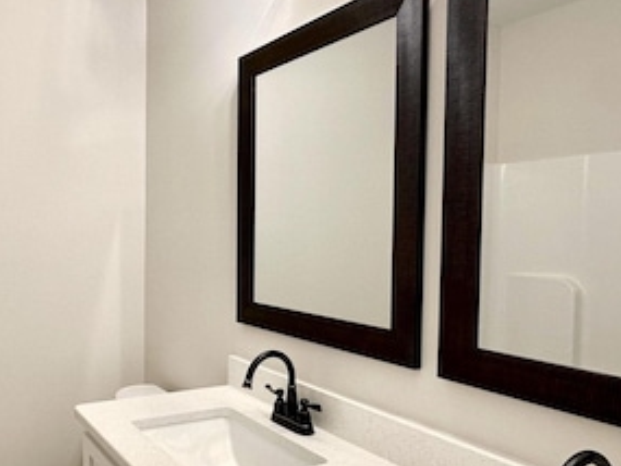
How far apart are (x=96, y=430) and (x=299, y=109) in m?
1.04

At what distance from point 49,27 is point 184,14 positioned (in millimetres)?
574

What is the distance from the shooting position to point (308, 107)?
165 centimetres

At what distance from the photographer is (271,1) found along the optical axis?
177 cm

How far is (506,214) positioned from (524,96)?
0.71 ft

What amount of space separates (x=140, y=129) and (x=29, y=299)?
0.89m

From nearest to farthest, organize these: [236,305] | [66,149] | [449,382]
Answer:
1. [449,382]
2. [236,305]
3. [66,149]

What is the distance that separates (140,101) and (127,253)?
683mm

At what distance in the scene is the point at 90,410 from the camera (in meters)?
1.46

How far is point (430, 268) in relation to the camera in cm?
133

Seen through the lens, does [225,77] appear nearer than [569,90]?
No

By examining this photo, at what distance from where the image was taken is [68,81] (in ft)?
7.34

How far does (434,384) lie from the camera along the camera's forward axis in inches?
51.6

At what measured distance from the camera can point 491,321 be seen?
1211mm

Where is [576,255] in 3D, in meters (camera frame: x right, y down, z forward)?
(0.43, 0.04, 1.11)

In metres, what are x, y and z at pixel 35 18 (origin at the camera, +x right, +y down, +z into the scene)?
(-1.12, -0.88, 2.15)

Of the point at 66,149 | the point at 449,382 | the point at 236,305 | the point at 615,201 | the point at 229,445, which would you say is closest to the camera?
the point at 615,201

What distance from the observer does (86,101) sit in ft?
7.51

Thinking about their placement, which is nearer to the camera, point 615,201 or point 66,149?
point 615,201

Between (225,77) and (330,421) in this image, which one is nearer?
(330,421)

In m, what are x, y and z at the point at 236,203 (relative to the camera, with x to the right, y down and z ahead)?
(-0.26, -0.10, 1.89)

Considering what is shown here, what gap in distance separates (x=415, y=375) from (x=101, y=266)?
151 cm

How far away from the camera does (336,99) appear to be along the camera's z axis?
1.57 m
